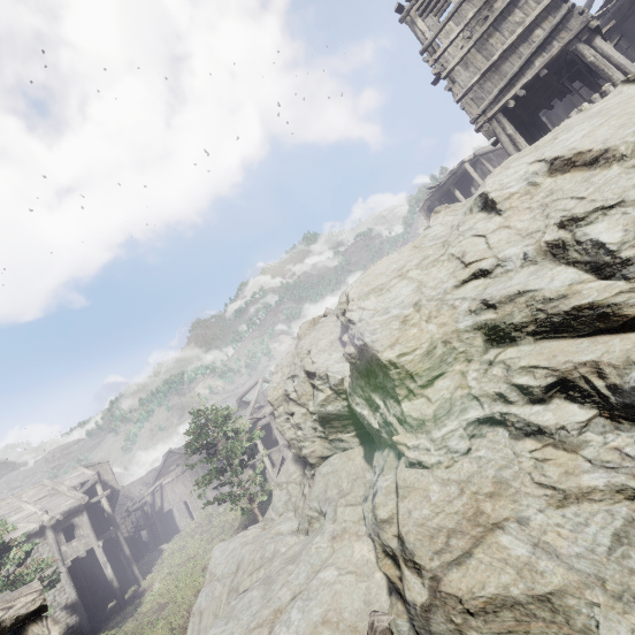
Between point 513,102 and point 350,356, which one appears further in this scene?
point 513,102

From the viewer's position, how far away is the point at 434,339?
5.70m

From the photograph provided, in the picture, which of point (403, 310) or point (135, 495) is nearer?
point (403, 310)

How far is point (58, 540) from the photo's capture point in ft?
79.4

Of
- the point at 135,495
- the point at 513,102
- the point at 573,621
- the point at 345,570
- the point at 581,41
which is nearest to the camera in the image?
the point at 573,621

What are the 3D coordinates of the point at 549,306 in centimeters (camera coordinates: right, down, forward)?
(293, -15, 477)

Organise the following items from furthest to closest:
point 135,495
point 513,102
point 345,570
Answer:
point 135,495 → point 513,102 → point 345,570

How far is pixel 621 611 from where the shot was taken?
3.75 metres

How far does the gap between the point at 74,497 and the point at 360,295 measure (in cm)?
2910

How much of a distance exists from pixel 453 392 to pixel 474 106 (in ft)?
38.1

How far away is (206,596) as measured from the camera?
12.3 m

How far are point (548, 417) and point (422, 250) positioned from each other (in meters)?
3.67

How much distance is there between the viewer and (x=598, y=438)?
4421mm

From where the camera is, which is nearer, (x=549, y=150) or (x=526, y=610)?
(x=526, y=610)

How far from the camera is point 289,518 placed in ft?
43.0

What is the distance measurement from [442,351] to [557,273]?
5.99 feet

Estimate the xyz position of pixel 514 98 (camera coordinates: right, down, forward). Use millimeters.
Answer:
(6422, -7174, 11842)

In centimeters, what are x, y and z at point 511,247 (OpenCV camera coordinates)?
(283, -103, 543)

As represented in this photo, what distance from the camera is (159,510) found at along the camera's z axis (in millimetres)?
43287

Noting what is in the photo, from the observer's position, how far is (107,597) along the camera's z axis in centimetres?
2822

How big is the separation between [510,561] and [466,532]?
1.67 ft

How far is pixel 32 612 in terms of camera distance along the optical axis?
5.29m

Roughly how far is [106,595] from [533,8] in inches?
1626
